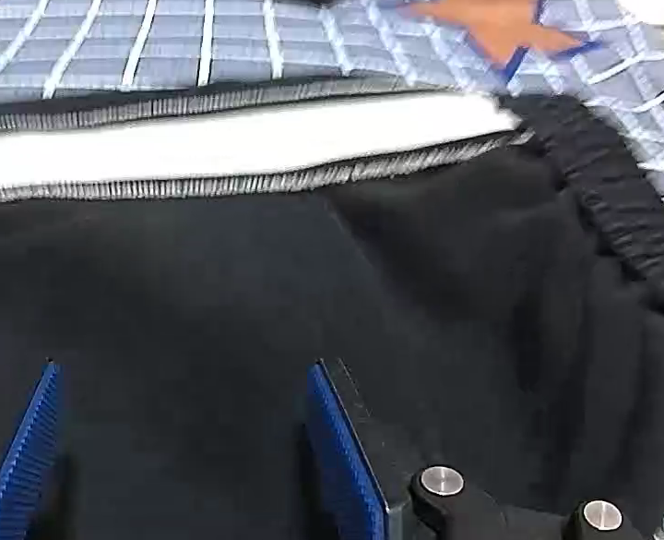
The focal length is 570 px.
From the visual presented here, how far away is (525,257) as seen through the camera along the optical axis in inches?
6.90

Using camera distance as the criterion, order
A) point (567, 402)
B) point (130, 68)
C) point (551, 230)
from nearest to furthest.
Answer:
1. point (567, 402)
2. point (551, 230)
3. point (130, 68)

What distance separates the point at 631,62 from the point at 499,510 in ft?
1.460

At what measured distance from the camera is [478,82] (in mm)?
363

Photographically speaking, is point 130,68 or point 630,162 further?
point 130,68

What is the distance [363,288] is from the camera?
17.6 centimetres

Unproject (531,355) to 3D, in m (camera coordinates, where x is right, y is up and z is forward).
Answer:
(0.061, -0.026, 0.163)

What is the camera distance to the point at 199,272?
0.559ft

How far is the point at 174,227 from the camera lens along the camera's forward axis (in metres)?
0.181

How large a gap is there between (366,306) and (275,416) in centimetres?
4.4

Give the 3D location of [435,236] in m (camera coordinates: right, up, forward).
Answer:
(0.034, 0.010, 0.185)

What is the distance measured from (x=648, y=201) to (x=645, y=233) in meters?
0.017

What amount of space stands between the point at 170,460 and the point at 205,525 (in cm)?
2.0

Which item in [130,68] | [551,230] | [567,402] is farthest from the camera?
[130,68]

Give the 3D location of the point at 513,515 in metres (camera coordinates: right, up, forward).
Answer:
(0.031, -0.038, 0.082)

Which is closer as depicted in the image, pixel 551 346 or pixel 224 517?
pixel 224 517

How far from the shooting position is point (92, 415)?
0.138m

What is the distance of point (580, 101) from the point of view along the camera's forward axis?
21.6cm

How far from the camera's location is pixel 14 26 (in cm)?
32.7

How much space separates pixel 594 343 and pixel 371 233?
82 mm

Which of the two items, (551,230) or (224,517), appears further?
(551,230)

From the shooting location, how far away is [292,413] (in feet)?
0.496

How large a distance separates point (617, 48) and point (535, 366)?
37.9 centimetres
